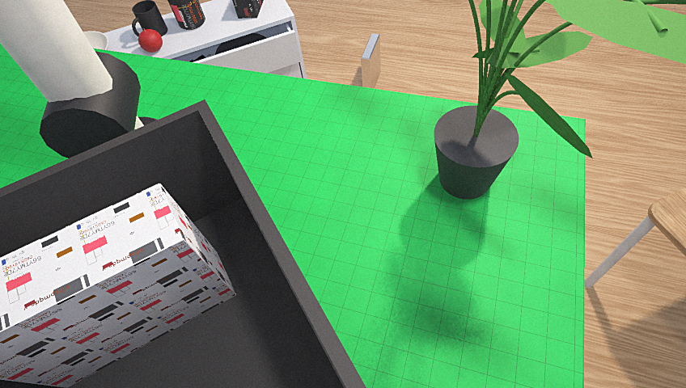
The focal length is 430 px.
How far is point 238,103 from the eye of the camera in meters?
0.696

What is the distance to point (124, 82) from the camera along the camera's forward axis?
547 millimetres

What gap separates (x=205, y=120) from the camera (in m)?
0.439

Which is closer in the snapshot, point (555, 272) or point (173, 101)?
point (555, 272)

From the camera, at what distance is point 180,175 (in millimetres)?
501

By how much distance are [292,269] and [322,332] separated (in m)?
0.056

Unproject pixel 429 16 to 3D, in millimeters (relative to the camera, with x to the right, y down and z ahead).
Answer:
(464, -956, 2297)

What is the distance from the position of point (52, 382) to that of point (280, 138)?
40.1cm

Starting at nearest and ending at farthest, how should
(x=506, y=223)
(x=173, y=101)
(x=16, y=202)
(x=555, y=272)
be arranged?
(x=16, y=202)
(x=555, y=272)
(x=506, y=223)
(x=173, y=101)

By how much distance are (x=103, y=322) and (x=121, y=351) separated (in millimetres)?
90

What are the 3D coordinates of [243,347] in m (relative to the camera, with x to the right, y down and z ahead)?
(-0.109, 0.170, 0.471)

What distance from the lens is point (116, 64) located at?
1.804 feet

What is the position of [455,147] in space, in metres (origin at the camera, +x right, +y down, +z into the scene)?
(0.130, -0.054, 0.495)

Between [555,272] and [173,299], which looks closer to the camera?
[173,299]

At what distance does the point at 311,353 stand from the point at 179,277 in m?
0.163

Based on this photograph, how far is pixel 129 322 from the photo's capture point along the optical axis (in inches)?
16.58

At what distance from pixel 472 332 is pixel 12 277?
430mm

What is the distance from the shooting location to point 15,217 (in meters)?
0.430

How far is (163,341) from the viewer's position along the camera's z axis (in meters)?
0.483

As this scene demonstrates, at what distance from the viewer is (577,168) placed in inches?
22.32

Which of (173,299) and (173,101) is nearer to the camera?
(173,299)

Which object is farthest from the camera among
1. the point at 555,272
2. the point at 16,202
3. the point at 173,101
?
the point at 173,101

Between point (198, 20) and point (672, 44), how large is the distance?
1.331 m
